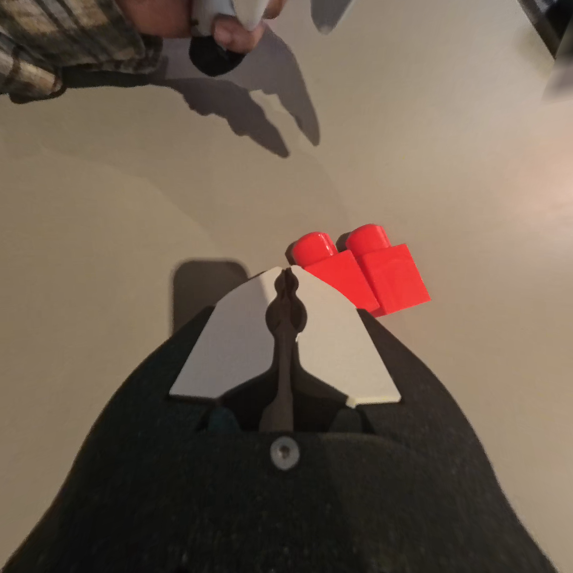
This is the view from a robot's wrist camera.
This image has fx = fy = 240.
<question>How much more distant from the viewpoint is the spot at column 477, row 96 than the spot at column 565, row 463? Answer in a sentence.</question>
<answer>It's 3.0 inches deeper.</answer>
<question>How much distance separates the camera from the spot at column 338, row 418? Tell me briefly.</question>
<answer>2.3 inches, roughly.</answer>
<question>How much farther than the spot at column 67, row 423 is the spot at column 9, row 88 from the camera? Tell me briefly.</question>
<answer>Around 1.1 inches, I think.</answer>
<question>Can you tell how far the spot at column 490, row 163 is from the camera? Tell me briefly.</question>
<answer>Approximately 8.5 inches.</answer>
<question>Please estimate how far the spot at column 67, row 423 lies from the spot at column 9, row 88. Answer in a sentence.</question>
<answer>My estimate is 8.5 inches.</answer>
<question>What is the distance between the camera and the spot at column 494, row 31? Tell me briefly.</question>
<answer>10.4 inches, roughly.</answer>
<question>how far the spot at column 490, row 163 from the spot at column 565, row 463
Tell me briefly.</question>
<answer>Somewhere around 9.2 inches.</answer>
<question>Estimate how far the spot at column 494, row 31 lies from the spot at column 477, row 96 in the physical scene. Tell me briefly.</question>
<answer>Roughly 4.2 inches in a straight line.</answer>
